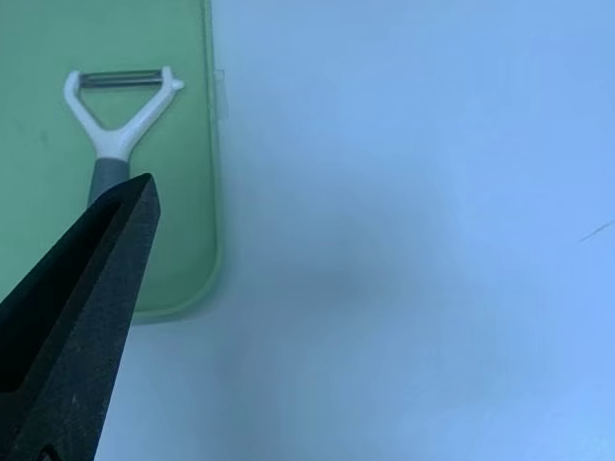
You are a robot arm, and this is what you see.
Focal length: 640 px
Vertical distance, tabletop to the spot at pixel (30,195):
0.0 inches
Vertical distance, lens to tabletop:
13.3 inches
